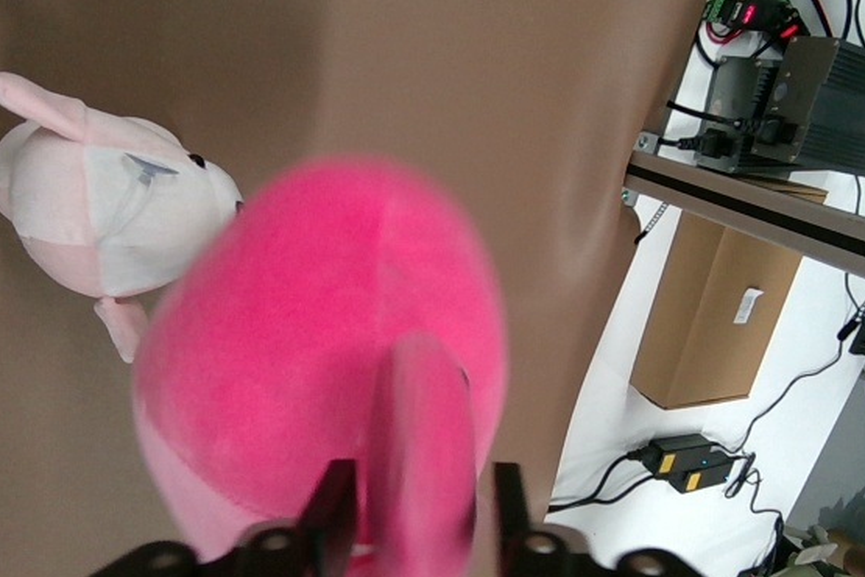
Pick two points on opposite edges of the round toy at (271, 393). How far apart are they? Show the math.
Physical span ≈ 12.2 cm
Edges: (134, 363), (492, 443)
Span in the image = √((492 - 134)² + (443 - 363)²) = 367 px
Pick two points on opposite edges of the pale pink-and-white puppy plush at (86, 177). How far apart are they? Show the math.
Physical span ≈ 8.7 cm
Edges: (30, 257), (128, 118)
Span in the image = √((128 - 30)² + (257 - 118)²) = 170 px
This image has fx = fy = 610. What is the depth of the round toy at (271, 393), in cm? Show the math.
Distance = focal length × physical span / span in the image = 610 × 12.2 / 367 = 20.3 cm
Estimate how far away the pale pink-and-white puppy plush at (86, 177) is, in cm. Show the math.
Distance = focal length × physical span / span in the image = 610 × 8.7 / 170 = 31.2 cm
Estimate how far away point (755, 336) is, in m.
0.793
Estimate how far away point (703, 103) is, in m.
0.680
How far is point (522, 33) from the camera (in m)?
0.535
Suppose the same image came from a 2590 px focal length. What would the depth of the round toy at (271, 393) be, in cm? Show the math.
Distance = focal length × physical span / span in the image = 2590 × 12.2 / 367 = 86.1 cm
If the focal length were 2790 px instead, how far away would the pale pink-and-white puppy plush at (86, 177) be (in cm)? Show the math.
Distance = focal length × physical span / span in the image = 2790 × 8.7 / 170 = 142.8 cm
